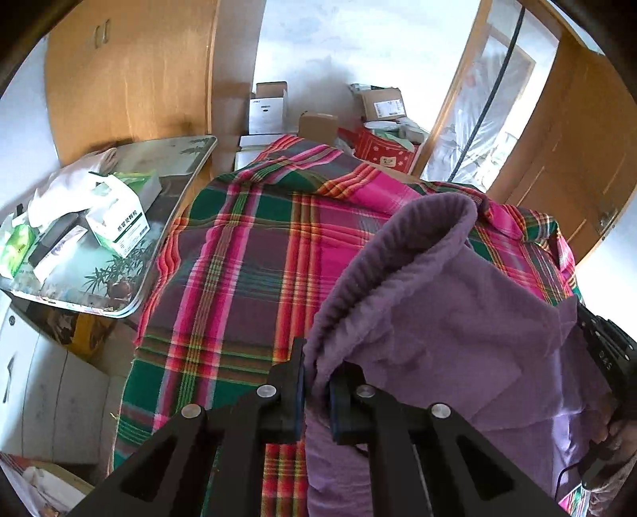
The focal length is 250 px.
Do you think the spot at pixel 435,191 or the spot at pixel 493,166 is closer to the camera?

the spot at pixel 435,191

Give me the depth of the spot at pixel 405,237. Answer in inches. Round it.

~4 inches

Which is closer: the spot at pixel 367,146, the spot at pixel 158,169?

the spot at pixel 158,169

